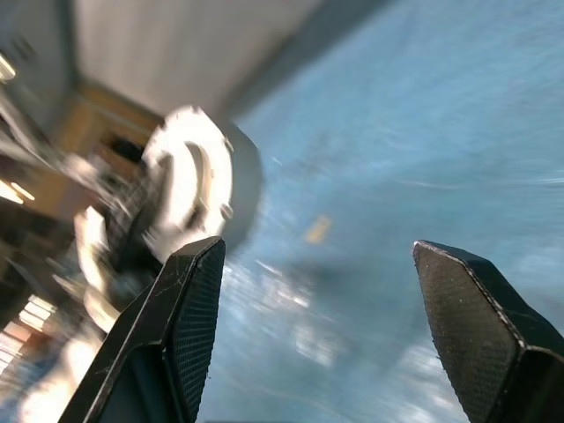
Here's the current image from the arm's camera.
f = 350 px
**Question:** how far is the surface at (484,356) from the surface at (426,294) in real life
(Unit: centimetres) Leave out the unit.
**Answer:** 3

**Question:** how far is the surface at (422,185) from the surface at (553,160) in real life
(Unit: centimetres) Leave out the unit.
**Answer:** 7

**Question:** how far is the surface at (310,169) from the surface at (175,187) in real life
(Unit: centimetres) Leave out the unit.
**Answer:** 21

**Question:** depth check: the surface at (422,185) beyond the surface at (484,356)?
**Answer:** yes

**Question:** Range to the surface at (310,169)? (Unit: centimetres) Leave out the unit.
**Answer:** 36

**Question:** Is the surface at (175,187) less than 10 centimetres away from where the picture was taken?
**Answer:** no

